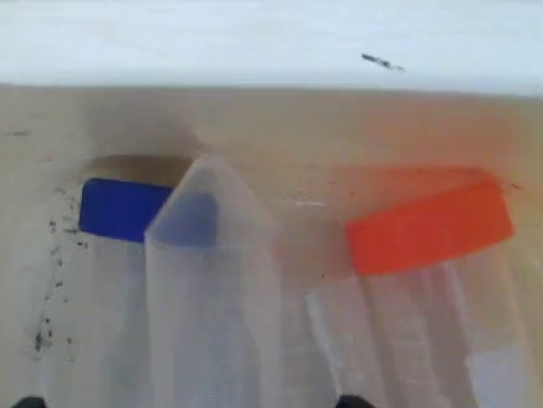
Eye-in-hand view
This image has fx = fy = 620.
Grasp planning: width of the blue cap at pixel (118, 209)? Give it in cm. Leave out the unit.
1.4
From this vantage point, how far off is the orange-red cap at pixel (416, 240)? Give it in cm. Leave out the unit.
15.0
The blue cap at pixel (118, 209) — depth? Give it in cm. Leave out the unit.
15.5
